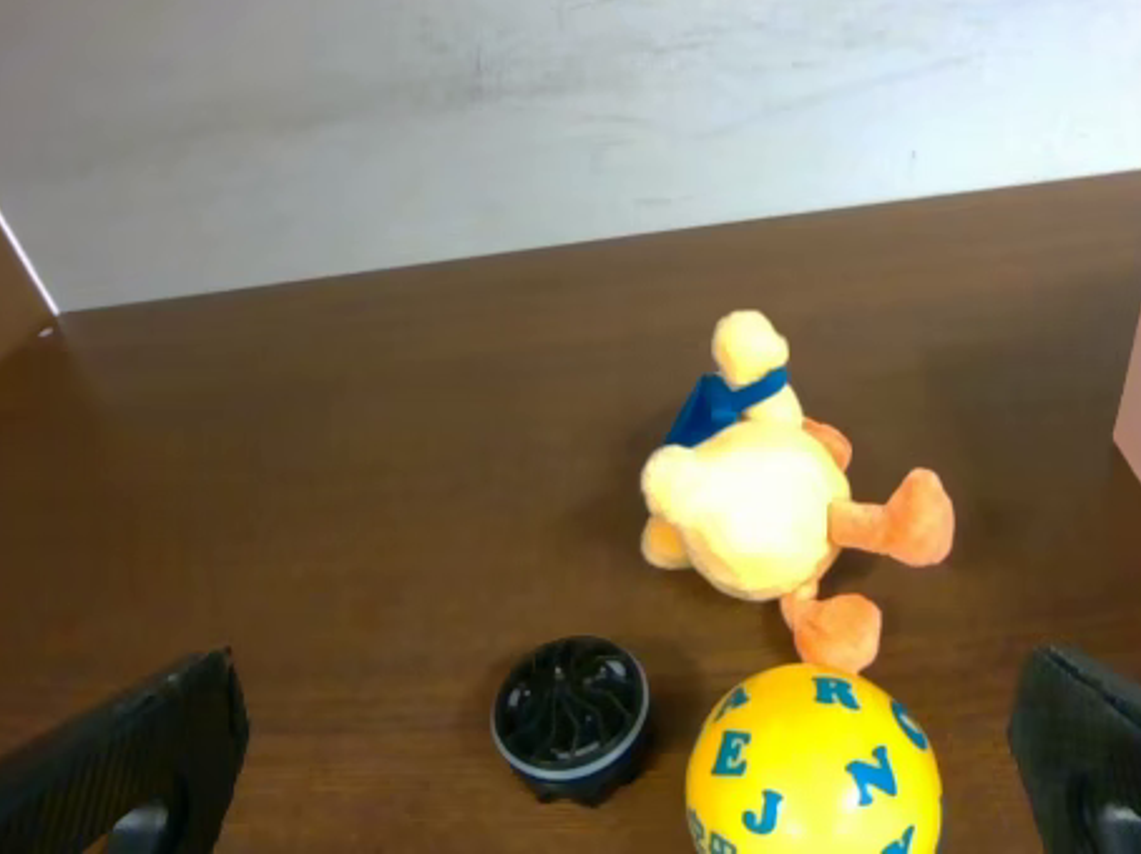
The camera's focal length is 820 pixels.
Q1. If I drag the yellow lettered ball at (x=813, y=767) straight away from the small black round cap at (x=571, y=727), which way does it move in the image, left or right?
A1. Right

Q2. To guide a person at the camera from the small black round cap at (x=571, y=727) to the yellow plush duck at (x=757, y=518), do I say go right or left?
A2. Right

Q3. Hooking the yellow lettered ball at (x=813, y=767) and towing it leftward across the picture would take it which way, toward the centre or away from the centre?
A3. Toward the centre

